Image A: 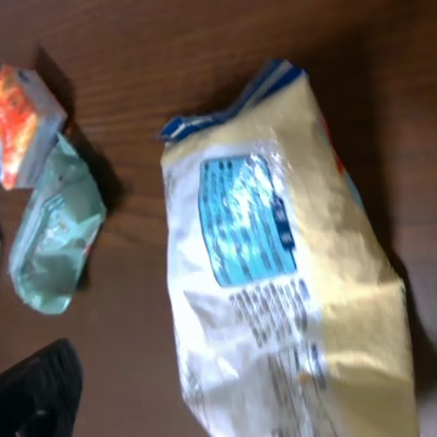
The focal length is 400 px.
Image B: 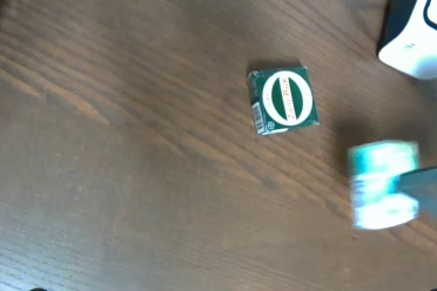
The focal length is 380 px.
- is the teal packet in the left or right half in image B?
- right
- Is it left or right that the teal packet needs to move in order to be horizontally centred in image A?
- right
